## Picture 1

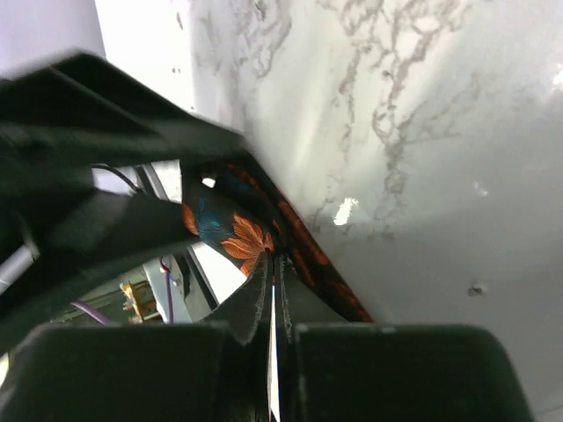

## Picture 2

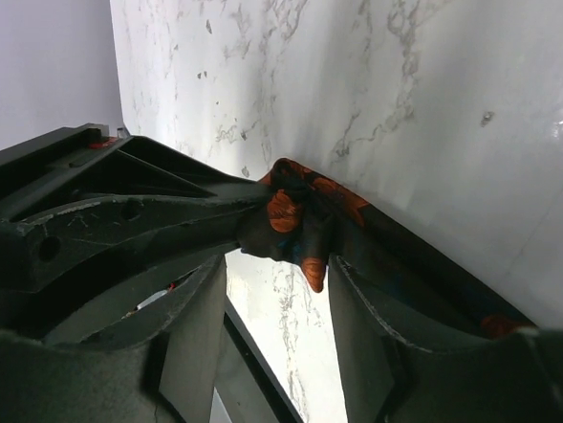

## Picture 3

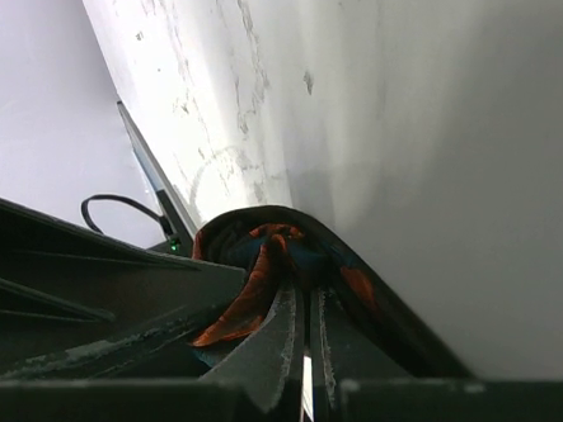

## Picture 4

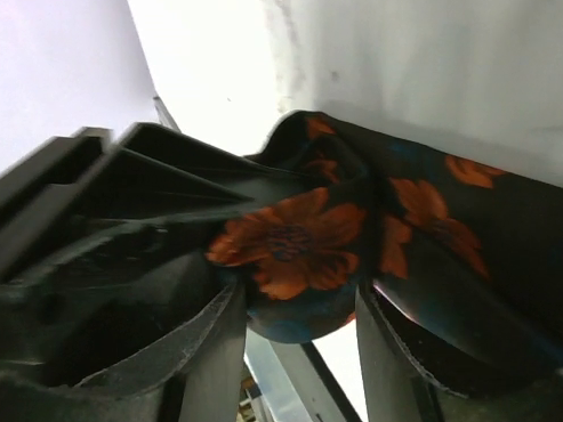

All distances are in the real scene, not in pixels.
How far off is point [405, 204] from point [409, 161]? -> 14 mm.
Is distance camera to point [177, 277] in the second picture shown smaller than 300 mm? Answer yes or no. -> Yes.
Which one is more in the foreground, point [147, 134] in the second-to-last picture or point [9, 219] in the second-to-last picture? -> Point [9, 219] in the second-to-last picture.
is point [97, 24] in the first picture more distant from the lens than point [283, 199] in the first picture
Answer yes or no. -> Yes.
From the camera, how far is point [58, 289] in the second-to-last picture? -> 132 mm.
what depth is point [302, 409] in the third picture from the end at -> 260 mm.
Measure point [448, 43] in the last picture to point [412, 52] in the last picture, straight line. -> 14 mm.
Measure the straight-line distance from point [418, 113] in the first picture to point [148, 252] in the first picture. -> 133 mm.
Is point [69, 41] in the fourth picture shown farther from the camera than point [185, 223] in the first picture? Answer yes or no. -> Yes.
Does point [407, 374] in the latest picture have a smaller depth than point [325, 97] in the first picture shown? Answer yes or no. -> Yes.
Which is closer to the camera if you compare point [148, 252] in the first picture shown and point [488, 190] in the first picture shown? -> Point [488, 190] in the first picture shown.
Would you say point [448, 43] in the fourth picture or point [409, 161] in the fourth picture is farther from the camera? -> Point [409, 161] in the fourth picture.
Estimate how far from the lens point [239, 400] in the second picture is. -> 369 mm.
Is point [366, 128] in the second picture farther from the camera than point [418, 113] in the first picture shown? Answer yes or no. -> Yes.
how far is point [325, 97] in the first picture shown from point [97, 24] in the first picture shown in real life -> 577 mm.
